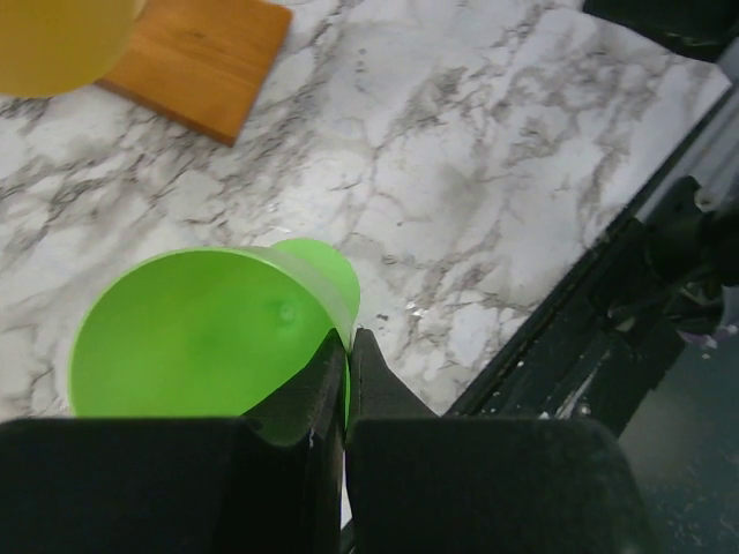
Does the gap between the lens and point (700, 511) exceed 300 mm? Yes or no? yes
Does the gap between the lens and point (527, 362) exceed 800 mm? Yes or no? no
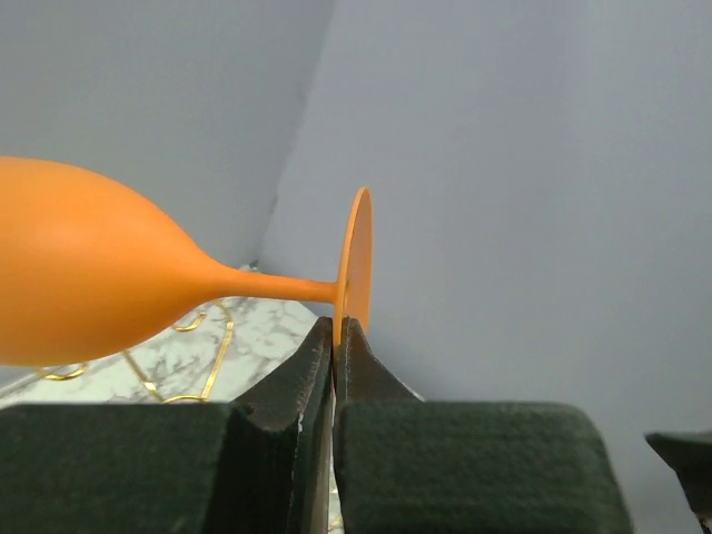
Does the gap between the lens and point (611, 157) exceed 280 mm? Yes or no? yes
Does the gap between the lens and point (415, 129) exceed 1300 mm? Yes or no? no
